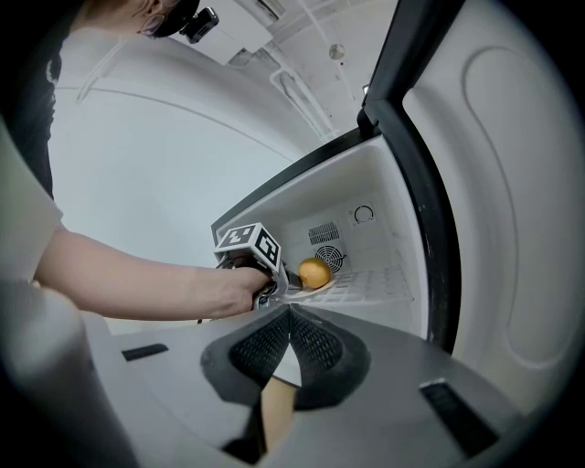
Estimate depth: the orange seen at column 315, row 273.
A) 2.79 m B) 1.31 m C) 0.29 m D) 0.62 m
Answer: C) 0.29 m
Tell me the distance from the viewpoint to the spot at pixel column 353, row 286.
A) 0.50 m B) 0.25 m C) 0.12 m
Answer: B) 0.25 m
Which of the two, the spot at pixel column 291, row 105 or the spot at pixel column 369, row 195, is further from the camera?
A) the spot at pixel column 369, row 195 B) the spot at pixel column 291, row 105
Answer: B) the spot at pixel column 291, row 105
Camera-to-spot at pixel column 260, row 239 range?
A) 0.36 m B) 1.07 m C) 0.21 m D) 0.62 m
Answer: C) 0.21 m
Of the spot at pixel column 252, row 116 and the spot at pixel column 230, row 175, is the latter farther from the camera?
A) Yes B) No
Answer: B) No
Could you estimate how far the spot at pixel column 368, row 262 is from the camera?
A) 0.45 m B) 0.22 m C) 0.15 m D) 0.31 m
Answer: D) 0.31 m
